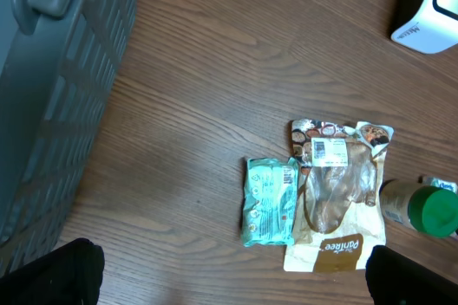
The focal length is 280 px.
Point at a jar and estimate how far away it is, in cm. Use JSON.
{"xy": [422, 206], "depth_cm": 36.6}
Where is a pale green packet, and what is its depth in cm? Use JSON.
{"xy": [271, 174], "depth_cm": 38.2}
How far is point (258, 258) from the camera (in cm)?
41.1
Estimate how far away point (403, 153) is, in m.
0.450
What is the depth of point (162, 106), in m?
0.371
